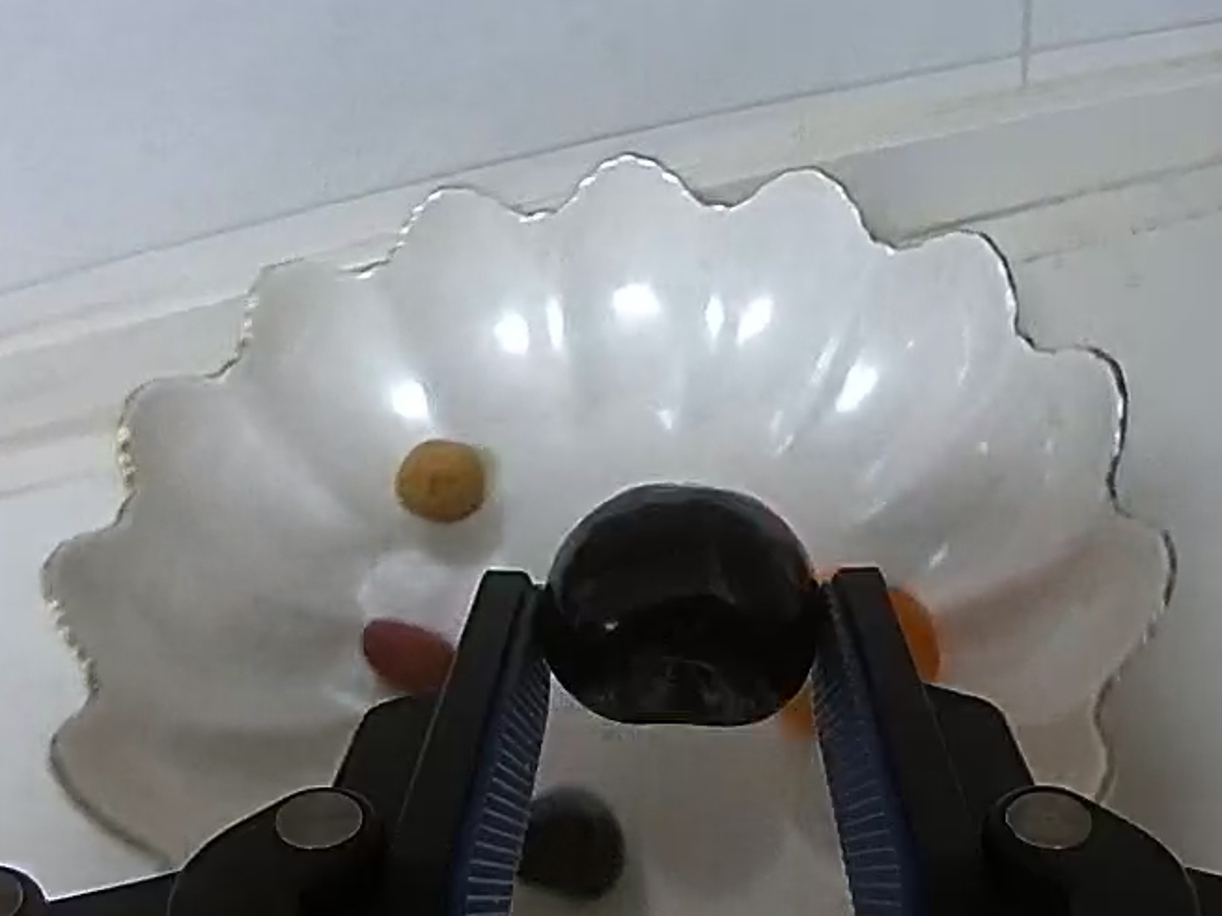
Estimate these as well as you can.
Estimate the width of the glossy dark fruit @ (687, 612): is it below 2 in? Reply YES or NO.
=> YES
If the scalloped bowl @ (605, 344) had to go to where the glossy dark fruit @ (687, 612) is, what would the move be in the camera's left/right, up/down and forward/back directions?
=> Right by 1.0 in, down by 0.6 in, back by 10.6 in
